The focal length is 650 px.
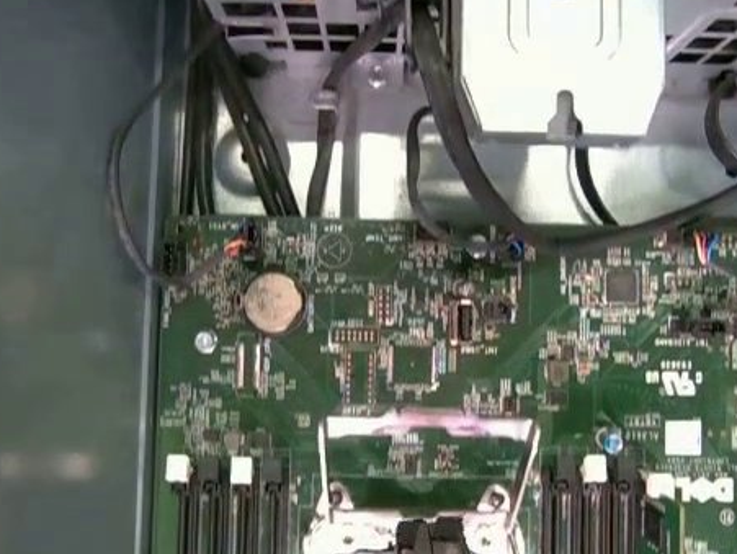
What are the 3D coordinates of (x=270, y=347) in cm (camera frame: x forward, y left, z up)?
(22.8, 3.4, -2.5)

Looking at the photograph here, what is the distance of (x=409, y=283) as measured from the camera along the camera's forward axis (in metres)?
0.229

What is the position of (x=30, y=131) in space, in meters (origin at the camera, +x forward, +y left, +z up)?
(0.150, 0.077, 0.033)

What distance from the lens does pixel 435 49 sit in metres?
0.162

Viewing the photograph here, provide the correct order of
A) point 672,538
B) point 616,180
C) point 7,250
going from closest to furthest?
1. point 7,250
2. point 672,538
3. point 616,180

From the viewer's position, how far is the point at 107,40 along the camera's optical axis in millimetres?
187

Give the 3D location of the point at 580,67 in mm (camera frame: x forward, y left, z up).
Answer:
(149, -50, 49)

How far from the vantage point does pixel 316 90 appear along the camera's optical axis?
0.246m

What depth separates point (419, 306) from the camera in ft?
0.750

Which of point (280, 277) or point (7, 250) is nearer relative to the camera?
point (7, 250)

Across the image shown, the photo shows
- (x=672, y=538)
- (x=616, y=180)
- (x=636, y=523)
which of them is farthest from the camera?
(x=616, y=180)

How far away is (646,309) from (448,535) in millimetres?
125

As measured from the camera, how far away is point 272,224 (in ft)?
0.759

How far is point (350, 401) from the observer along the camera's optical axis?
0.227 m

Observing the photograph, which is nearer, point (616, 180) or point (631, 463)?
point (631, 463)

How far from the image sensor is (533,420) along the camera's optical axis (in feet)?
0.739

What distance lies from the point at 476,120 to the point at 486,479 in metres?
0.131

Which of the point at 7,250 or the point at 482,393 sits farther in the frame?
the point at 482,393

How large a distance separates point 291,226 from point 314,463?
0.083 meters

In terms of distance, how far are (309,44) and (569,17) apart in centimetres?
11.1

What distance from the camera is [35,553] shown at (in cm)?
15.2

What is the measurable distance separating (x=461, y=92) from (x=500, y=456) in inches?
5.14

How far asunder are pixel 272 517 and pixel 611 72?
0.569ft
